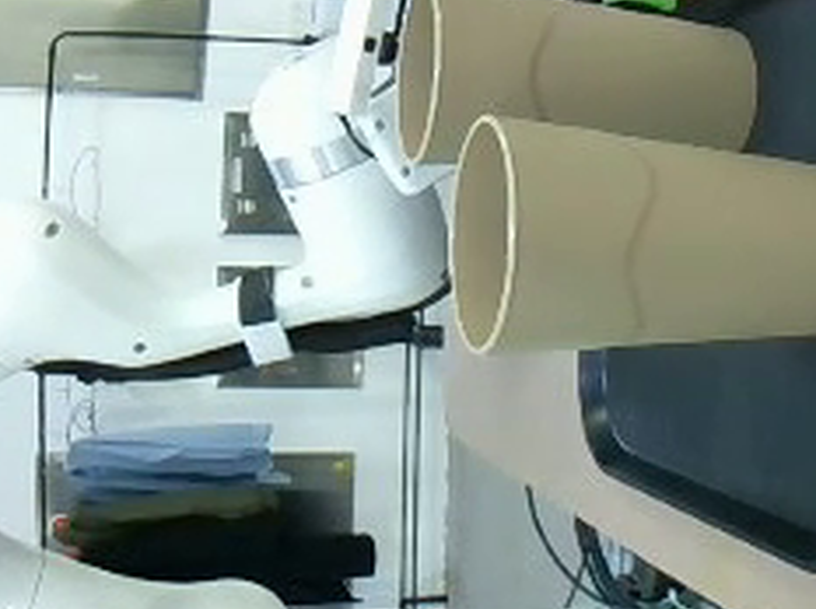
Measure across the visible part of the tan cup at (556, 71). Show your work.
Actual span ≈ 16.5 cm
Edge pixels: (400, 71), (754, 71)
Span in pixels = 754 - 400 = 354 px
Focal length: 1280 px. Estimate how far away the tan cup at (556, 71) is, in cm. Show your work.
Distance from the camera = focal length * actual span / span in pixels = 1280 * 16.5 / 354 = 59.7 cm
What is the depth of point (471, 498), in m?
4.236
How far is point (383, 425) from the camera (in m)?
4.379
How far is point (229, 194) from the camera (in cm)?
429.1
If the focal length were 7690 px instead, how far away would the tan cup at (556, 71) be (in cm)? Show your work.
Distance from the camera = focal length * actual span / span in pixels = 7690 * 16.5 / 354 = 358.4 cm
